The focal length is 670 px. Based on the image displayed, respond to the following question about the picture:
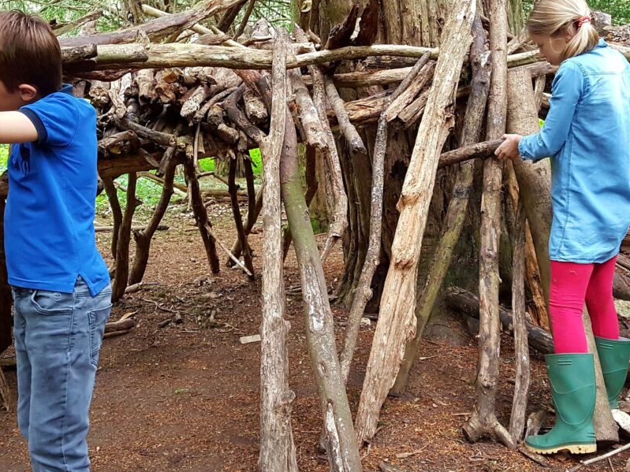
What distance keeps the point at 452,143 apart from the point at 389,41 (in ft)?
2.55

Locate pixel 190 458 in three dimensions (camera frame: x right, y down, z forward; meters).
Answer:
(-0.56, 1.00, 2.98)

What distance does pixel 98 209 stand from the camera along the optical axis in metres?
9.84

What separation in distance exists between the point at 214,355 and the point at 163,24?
211cm

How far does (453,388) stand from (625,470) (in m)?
0.98

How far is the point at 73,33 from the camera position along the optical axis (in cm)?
552

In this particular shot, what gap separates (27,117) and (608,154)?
2235mm

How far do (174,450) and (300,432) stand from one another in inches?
23.1

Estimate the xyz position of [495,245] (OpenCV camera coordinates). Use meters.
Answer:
(0.88, 0.05, 3.29)

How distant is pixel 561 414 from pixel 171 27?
9.11 ft

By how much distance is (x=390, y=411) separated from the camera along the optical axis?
3.28 meters

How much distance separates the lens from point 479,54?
3.65m

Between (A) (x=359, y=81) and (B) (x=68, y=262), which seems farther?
(A) (x=359, y=81)

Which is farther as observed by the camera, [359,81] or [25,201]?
[359,81]

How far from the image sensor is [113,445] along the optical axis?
124 inches

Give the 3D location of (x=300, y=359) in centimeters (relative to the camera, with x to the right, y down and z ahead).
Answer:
(-9, 76, 409)

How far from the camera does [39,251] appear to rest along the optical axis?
1.93 metres

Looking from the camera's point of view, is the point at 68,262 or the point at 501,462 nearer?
the point at 68,262

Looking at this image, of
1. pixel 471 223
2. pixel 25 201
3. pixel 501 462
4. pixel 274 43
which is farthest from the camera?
pixel 471 223

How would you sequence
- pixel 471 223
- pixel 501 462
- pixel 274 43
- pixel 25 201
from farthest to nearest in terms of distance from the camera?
pixel 471 223 → pixel 274 43 → pixel 501 462 → pixel 25 201

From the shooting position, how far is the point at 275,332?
260 centimetres

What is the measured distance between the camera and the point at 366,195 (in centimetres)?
453

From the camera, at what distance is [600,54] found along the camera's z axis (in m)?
2.81
